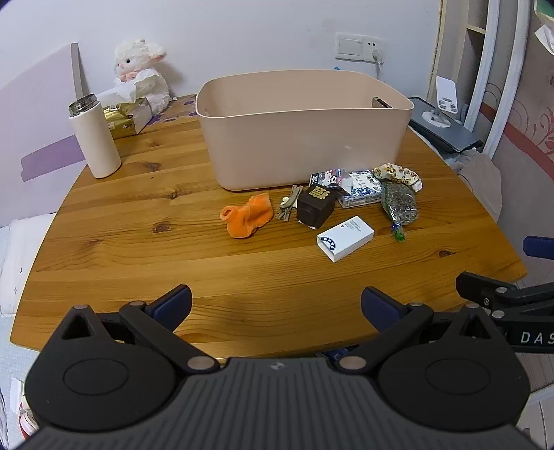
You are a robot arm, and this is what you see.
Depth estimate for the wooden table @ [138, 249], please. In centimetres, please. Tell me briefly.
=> Maybe 29.0 cm.
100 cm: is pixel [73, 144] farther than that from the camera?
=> no
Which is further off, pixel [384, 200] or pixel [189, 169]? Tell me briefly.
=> The farther one is pixel [189, 169].
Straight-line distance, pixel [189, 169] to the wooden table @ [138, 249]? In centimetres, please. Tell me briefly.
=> Roughly 16.7 cm.
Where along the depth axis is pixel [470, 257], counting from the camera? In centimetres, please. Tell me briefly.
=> 27.0 cm, roughly.
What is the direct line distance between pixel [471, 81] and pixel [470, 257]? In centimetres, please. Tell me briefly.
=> 89.9 cm or so.
